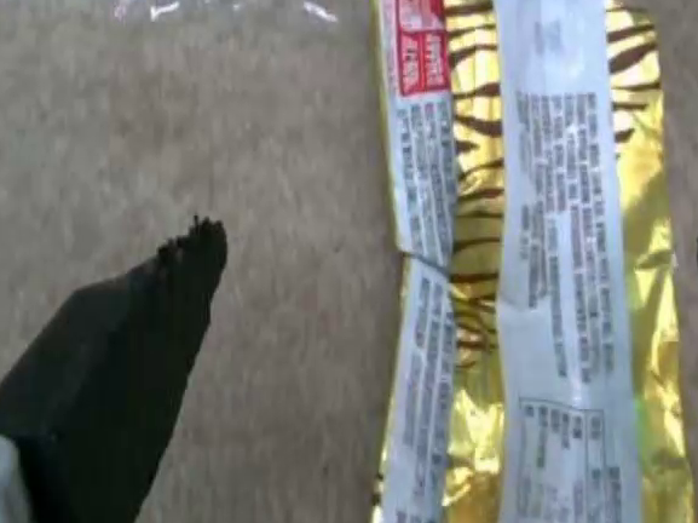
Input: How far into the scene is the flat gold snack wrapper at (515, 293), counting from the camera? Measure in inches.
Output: Roughly 6.1 inches.
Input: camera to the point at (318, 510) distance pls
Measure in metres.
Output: The camera is 0.145 metres from the point at (318, 510).
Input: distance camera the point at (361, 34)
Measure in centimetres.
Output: Roughly 20.5 centimetres.
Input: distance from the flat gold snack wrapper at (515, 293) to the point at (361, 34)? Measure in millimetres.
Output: Roughly 92 millimetres in a straight line.
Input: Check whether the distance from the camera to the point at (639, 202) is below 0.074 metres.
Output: No
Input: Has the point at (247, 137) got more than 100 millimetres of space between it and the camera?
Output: Yes
